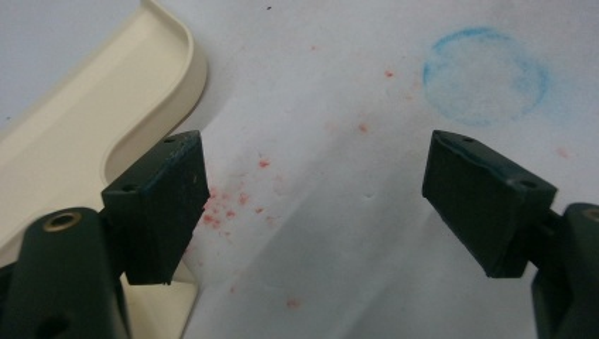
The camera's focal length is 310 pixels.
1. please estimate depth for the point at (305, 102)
The point at (305, 102) sits about 14.3 centimeters away.
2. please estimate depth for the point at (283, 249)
The point at (283, 249) sits about 12.0 centimeters away.
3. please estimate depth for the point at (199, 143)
The point at (199, 143) sits about 10.2 centimeters away.
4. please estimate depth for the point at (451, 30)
The point at (451, 30) sits about 13.8 centimeters away.
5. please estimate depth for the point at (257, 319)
The point at (257, 319) sits about 11.3 centimeters away.
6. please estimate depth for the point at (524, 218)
The point at (524, 218) sits about 6.8 centimeters away.
